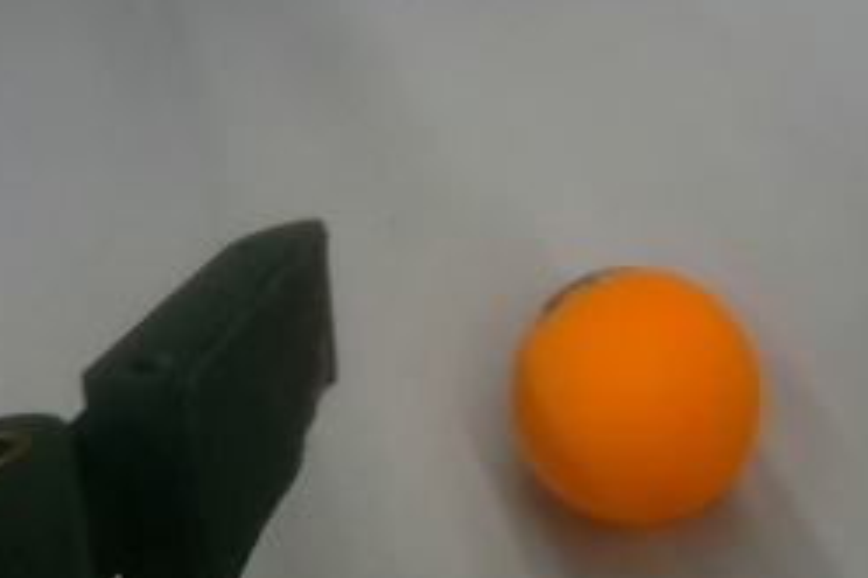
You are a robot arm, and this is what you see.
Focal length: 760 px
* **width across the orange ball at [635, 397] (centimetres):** 3.8
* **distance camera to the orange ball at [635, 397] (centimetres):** 11.0
